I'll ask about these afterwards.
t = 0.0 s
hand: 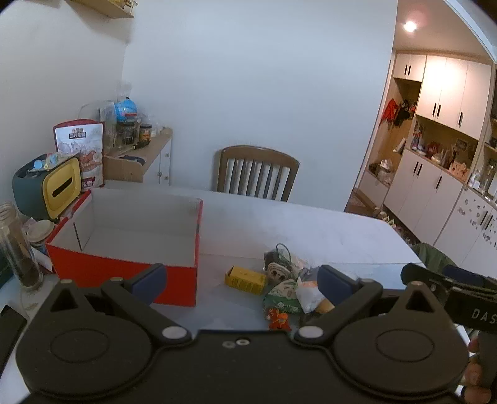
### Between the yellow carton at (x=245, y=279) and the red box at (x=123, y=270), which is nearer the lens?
It's the red box.

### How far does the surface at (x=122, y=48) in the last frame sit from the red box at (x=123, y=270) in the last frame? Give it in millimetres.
Best guess: 1217mm.

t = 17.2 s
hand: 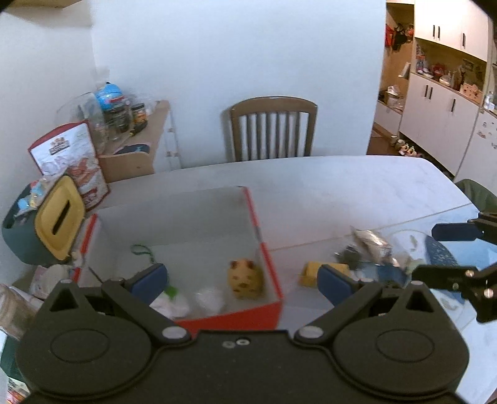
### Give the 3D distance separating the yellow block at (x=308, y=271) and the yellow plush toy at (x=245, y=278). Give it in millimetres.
That's roughly 108mm.

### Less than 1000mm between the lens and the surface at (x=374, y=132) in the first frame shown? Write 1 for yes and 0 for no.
0

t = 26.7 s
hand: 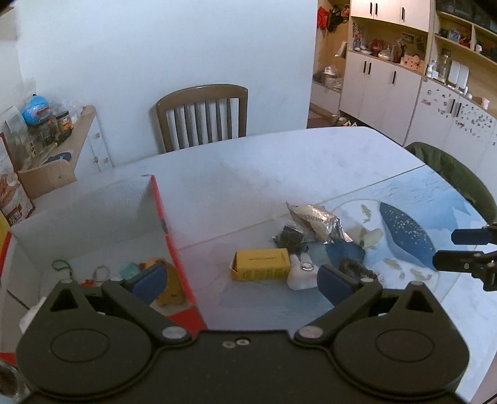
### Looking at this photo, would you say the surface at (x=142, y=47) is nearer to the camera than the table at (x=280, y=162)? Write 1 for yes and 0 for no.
0

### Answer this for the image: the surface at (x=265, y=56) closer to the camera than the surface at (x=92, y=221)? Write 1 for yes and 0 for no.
0

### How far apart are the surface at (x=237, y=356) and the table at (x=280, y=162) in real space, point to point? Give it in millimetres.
About 502mm.

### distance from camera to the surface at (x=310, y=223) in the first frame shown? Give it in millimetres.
I'd estimate 711mm.

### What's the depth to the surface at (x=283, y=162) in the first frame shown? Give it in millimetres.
About 1258mm.

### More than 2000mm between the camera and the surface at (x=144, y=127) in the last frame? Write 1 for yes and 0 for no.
0

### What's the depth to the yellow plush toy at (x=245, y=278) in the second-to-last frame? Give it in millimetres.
Approximately 299mm.

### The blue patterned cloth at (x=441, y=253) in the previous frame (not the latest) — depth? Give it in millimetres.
372mm from the camera.

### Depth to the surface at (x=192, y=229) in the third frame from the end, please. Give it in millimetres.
Looks like 532mm.

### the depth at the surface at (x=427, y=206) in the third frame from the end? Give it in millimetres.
Somewhere near 1858mm.

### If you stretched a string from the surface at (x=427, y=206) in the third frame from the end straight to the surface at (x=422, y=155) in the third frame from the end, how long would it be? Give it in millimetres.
Best guess: 652mm.

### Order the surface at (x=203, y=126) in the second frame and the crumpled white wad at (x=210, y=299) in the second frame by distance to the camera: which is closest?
It looks like the crumpled white wad at (x=210, y=299) in the second frame is nearer.

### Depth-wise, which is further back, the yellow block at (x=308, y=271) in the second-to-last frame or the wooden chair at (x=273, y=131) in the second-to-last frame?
That would be the wooden chair.

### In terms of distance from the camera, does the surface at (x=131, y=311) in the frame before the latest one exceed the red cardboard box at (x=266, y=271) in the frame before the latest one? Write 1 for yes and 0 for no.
0

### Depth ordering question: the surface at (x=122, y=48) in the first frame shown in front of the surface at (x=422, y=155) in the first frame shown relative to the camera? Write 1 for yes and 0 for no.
1

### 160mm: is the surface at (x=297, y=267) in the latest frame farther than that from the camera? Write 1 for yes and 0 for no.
1

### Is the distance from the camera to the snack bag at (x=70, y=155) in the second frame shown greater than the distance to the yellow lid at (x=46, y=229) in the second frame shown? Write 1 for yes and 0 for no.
1

